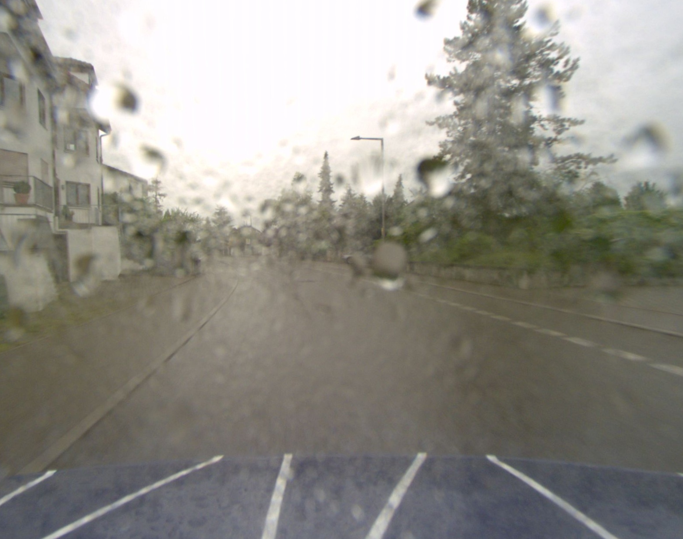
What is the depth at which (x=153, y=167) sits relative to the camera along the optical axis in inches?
885

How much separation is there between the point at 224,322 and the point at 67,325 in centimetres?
348

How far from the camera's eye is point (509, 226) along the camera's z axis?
831 inches

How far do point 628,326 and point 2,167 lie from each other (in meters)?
18.4

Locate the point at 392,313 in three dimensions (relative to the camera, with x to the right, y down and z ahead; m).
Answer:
(1.20, 1.10, 10.12)

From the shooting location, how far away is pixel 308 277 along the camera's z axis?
2356cm

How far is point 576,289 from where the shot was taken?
12730 millimetres

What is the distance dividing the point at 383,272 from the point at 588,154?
36.0ft

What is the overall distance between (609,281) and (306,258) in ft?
121

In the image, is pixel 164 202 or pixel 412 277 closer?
pixel 412 277

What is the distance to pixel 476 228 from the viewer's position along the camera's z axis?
22.8 m

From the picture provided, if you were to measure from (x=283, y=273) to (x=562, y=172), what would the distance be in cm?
1738

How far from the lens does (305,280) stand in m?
21.1

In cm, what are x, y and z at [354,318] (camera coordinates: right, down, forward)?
(24, 116, 953)

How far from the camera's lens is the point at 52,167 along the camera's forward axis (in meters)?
14.7

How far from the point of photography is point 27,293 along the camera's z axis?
356 inches

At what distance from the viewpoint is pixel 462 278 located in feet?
53.8

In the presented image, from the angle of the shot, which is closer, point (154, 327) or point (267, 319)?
point (154, 327)

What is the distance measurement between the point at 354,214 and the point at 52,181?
1127 inches

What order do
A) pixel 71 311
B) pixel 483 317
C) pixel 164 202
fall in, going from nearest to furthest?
pixel 483 317
pixel 71 311
pixel 164 202

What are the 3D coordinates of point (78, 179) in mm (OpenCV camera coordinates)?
(-13536, -4624, 18571)

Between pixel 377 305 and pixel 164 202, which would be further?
pixel 164 202

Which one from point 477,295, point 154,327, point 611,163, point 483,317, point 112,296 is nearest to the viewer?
point 154,327
